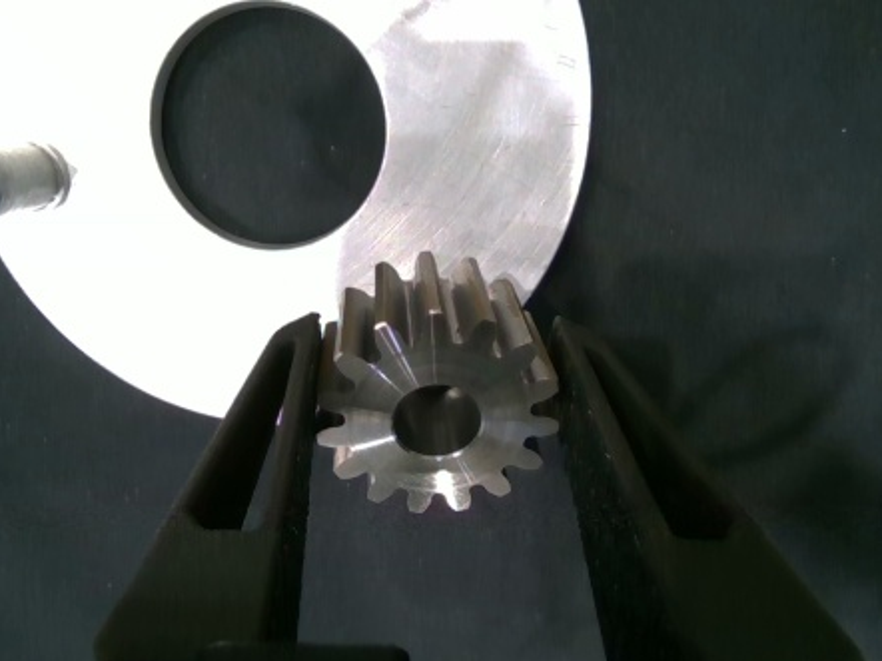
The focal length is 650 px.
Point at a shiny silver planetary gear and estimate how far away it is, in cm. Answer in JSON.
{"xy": [436, 416], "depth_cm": 11.7}
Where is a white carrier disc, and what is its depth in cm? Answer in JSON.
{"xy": [479, 162], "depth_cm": 13.7}
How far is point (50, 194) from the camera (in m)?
0.135
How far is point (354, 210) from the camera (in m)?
0.146
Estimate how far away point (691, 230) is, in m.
0.149
